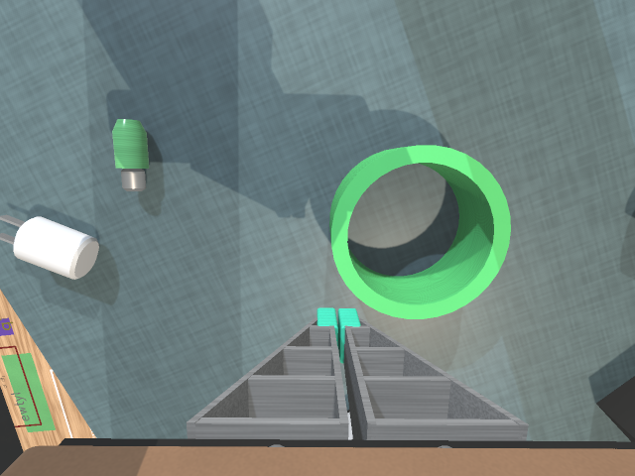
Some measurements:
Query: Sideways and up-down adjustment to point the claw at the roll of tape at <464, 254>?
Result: Jog 3.2 in right and 0.5 in up.
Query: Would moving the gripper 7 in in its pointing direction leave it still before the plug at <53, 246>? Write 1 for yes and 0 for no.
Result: 0
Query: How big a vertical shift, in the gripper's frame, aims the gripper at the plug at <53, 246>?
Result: 0.7 in up in the tool frame.
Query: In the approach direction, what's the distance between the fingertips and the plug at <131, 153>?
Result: About 2.9 in.
